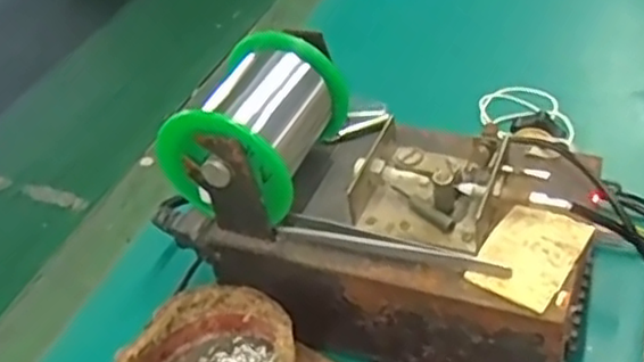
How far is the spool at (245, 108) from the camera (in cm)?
38.5
